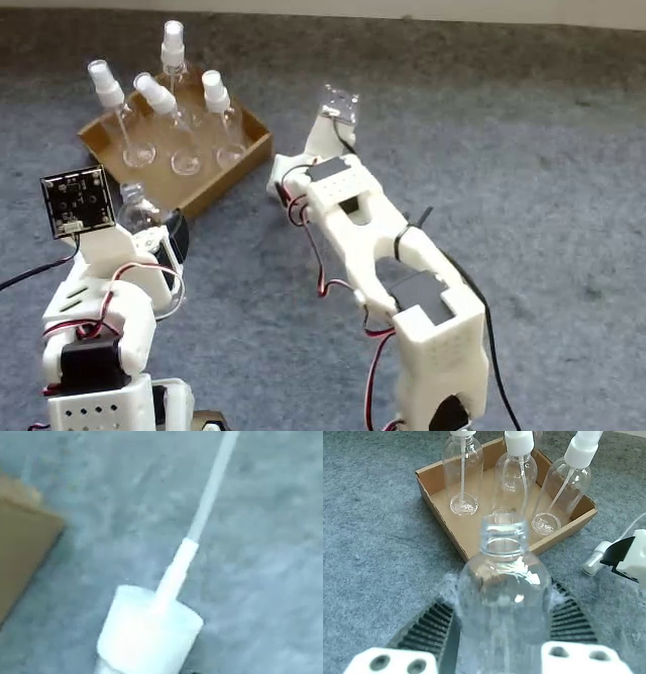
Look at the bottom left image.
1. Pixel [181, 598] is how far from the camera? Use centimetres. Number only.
13.4
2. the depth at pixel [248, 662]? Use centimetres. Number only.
12.8
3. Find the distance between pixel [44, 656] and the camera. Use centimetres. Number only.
14.7
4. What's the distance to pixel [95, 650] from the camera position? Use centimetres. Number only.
14.2
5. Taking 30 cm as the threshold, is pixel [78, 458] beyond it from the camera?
No.
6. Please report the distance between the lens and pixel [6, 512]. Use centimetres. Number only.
11.6
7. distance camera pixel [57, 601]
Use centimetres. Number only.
14.6
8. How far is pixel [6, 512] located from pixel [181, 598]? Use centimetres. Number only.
4.9
